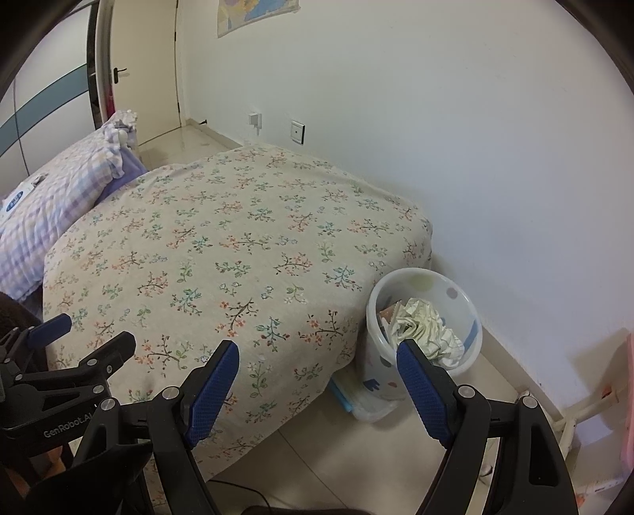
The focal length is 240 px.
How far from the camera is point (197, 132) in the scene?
189.6 cm

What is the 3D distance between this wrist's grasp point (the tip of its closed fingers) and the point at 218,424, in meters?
0.19

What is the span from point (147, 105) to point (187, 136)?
74.5 centimetres

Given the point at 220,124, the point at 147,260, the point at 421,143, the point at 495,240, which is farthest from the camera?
the point at 220,124

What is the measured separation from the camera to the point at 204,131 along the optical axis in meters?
1.85

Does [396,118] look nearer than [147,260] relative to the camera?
No

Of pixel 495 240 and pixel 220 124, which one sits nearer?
pixel 495 240

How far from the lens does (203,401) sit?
74 millimetres

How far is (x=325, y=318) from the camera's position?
0.977 ft

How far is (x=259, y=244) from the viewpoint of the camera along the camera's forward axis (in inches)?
14.79

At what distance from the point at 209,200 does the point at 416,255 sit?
430 mm

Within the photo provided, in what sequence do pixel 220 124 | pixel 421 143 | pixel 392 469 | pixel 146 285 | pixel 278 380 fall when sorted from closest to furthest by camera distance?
pixel 278 380 < pixel 146 285 < pixel 392 469 < pixel 421 143 < pixel 220 124

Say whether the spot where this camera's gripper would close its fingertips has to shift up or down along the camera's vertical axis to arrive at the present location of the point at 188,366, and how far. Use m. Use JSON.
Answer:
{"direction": "down", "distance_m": 0.062}

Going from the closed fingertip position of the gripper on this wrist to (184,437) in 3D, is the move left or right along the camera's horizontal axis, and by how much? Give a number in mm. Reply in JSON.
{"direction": "left", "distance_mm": 45}

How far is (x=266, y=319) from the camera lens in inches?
11.05

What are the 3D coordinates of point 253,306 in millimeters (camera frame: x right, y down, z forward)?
(-81, 35, 295)

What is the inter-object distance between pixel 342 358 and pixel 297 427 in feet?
0.81

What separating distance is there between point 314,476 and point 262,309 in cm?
40.0

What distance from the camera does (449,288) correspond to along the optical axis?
1.211 ft

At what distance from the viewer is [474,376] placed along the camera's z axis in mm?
556

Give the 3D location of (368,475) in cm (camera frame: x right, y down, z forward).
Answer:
(10.9, 43.0, 39.5)

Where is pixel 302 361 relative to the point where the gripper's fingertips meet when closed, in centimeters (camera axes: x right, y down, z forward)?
(-2.0, 6.5, 15.5)

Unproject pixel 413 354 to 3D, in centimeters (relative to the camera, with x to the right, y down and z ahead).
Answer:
(4.2, 3.4, 9.9)

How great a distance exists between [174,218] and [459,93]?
0.68m

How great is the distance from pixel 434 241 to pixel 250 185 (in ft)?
1.66

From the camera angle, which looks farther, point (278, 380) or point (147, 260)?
point (147, 260)

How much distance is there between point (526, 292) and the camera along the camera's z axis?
0.44 metres
